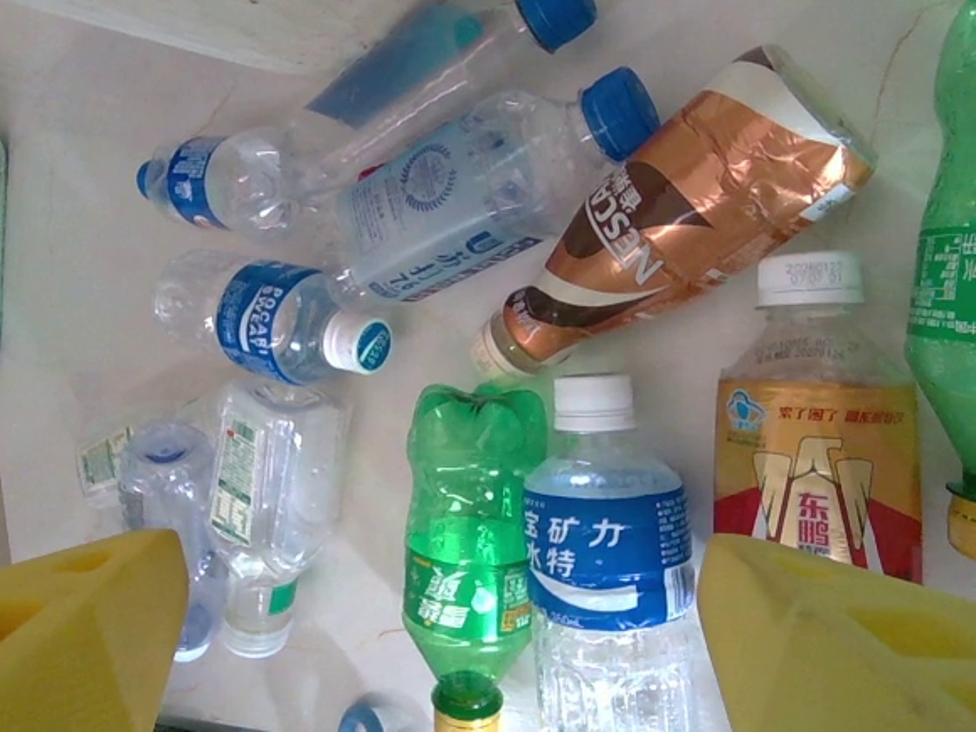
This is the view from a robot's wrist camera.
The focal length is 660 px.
<question>With fingers that open to 11 centimeters, is the copper-sleeved bottle located at 690,211 narrow enough for the gripper to close around it?
Options: No | Yes</question>
<answer>Yes</answer>
<question>Is the copper-sleeved bottle located at 690,211 located up or down from the red-and-gold bottle located at 816,446, as seen in the picture?
Options: down | up</question>
<answer>up</answer>
<question>Which way should someone move the copper-sleeved bottle located at 690,211 so it appears centred left-to-right in the photo, with the camera unchanged?
Options: right | left</question>
<answer>left</answer>
